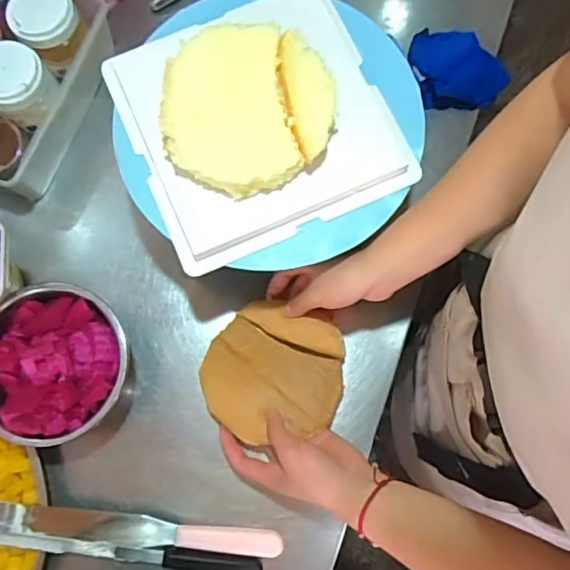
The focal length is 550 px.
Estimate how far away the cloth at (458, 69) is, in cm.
67.7
